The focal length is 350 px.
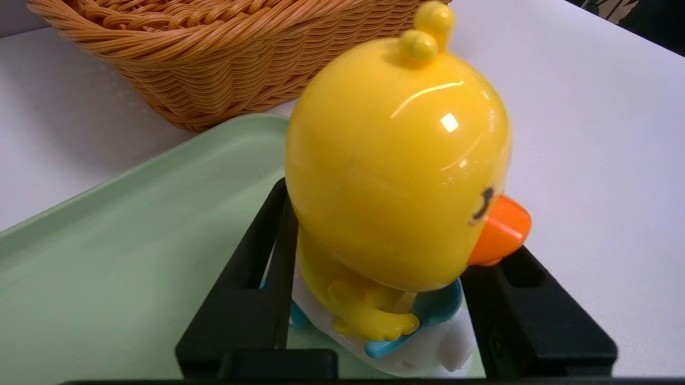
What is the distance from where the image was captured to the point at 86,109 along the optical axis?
8.26 inches

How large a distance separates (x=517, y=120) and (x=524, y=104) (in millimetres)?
23

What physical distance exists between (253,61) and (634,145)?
0.922 feet

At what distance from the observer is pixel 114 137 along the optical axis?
20.0cm

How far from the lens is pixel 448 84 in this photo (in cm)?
7.5

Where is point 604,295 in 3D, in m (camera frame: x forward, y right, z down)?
(0.180, 0.138, 0.053)

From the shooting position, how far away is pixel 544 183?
0.223 metres

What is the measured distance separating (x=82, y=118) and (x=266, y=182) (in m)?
0.122

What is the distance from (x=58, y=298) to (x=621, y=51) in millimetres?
490

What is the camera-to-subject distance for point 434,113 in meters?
0.072

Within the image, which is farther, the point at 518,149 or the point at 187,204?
the point at 518,149

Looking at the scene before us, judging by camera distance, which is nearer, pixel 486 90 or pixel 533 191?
pixel 486 90

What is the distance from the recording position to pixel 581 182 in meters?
0.227

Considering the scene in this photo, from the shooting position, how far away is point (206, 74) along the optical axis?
0.492 ft

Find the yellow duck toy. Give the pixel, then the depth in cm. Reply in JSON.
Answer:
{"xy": [395, 160], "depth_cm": 7.1}

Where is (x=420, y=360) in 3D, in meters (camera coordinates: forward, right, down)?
(0.121, 0.028, 0.058)

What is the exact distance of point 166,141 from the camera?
0.667 ft

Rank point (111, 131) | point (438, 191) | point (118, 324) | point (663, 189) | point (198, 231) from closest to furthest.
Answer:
1. point (438, 191)
2. point (118, 324)
3. point (198, 231)
4. point (111, 131)
5. point (663, 189)
